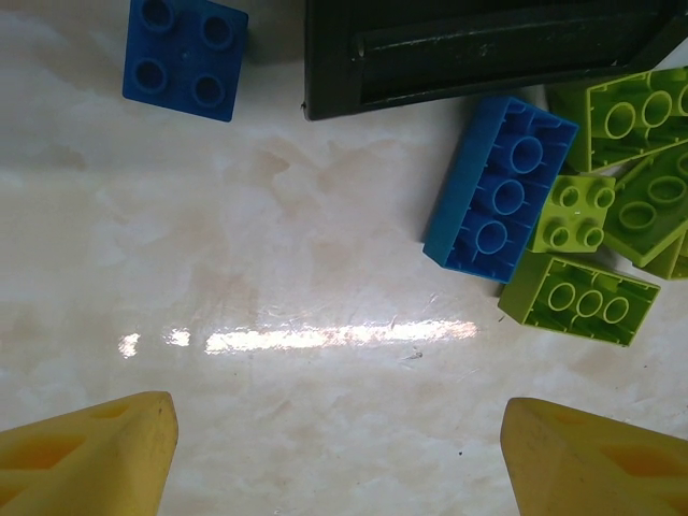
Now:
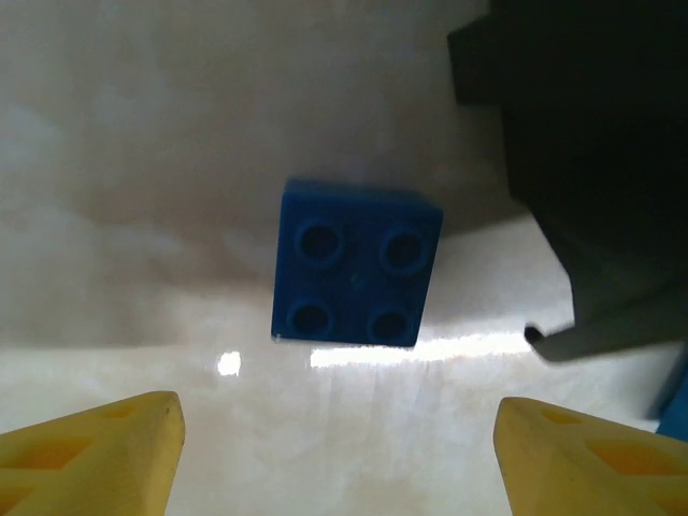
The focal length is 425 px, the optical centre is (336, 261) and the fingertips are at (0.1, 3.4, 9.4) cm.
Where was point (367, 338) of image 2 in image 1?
[192, 98]
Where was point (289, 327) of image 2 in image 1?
[134, 78]
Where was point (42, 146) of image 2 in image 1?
out of view
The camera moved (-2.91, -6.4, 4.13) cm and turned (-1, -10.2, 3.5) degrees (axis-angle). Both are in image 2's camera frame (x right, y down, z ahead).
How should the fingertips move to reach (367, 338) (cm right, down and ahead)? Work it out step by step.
In image 1: (192, 98)
Lens distortion: small
Corrected for the turn = (192, 98) rotated by (1, 10.2, -3.5) degrees = (262, 103)
Parallax in y = 103 - 338 = -235 px
Pixels from centre = 103 - 261 = -158 px
Depth = (focal length * move down - pixels from centre * move ahead) / parallax = (425 * (-6.4) - (-158) * 4.13) / (-235) = (-2720 - (-652.54)) / (-235) = -2067.46 / (-235) = 8.8 cm
Right of the camera = (x - centre x) * depth / focal length = (367 - 336) * 8.8 / 425 = 0.6 cm
Down from the camera = (y - centre y) * depth / focal length = (338 - 261) * 8.8 / 425 = 1.6 cm
Offset = (right, down, depth) - fingertips = (0.6, 1.6, 8.8) - (0.1, 3.4, 9.4) = (0.5, -1.8, -0.6) cm
Would closing now pinch that exact spot? no
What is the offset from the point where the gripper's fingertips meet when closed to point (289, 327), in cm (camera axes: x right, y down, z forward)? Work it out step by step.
In image 1: (134, 78)
Lens distortion: small
Corrected for the turn = (134, 78) rotated by (1, 10.2, -3.5) degrees = (209, 91)
Parallax in y = 91 - 327 = -236 px
Pixels from centre = 91 - 261 = -170 px
Depth = (focal length * move down - pixels from centre * move ahead) / parallax = (425 * (-6.4) - (-170) * 4.13) / (-236) = (-2720 - (-702.1)) / (-236) = -2017.9 / (-236) = 8.6 cm
Right of the camera = (x - centre x) * depth / focal length = (289 - 336) * 8.6 / 425 = -1.0 cm
Down from the camera = (y - centre y) * depth / focal length = (327 - 261) * 8.6 / 425 = 1.3 cm
Offset = (right, down, depth) - fingertips = (-1.0, 1.3, 8.6) - (0.1, 3.4, 9.4) = (-1.1, -2.1, -0.8) cm
Would closing now pinch that exact spot? no
